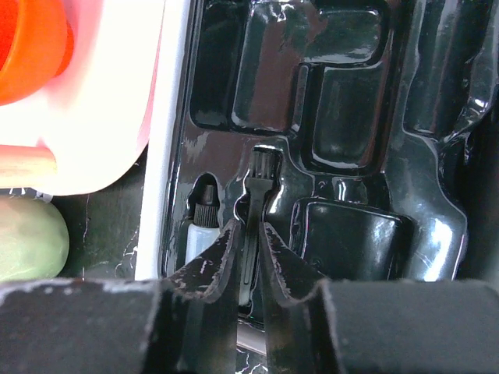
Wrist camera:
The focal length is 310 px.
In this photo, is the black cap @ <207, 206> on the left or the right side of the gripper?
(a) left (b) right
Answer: (a) left
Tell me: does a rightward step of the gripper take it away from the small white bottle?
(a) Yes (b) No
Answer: (a) Yes
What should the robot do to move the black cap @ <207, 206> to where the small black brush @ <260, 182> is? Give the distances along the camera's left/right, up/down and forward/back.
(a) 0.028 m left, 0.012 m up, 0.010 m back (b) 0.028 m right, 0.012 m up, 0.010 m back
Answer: (b) 0.028 m right, 0.012 m up, 0.010 m back
